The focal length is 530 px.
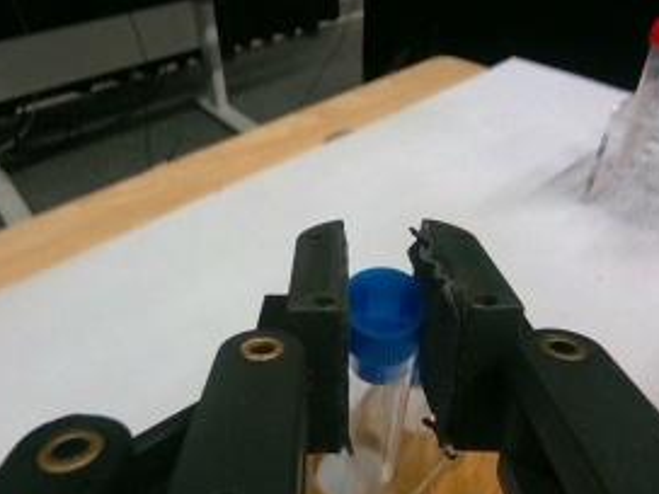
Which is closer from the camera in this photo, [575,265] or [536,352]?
[536,352]

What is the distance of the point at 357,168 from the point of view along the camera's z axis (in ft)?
1.397

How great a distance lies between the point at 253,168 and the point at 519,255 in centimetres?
24.1

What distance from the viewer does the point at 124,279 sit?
328 mm

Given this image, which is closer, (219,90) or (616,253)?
(616,253)

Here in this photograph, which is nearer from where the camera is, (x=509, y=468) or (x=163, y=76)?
(x=509, y=468)

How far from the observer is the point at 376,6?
1427 millimetres

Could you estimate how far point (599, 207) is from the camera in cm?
38.1

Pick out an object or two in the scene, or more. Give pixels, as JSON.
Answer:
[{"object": "clear tube", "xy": [384, 316]}]

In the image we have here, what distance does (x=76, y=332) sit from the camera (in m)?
0.295

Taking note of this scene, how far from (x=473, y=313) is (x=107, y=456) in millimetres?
50

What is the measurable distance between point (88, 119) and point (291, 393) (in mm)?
2043

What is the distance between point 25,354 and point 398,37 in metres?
1.350

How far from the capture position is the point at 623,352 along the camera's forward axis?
0.279 metres

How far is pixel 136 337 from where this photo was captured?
0.960 feet

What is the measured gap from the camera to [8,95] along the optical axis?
1.468 metres

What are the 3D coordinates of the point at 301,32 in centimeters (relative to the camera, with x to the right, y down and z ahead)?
(-13.1, -100.9, 247.1)

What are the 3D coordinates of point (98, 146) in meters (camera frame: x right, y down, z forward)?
(-0.755, -0.328, 1.710)
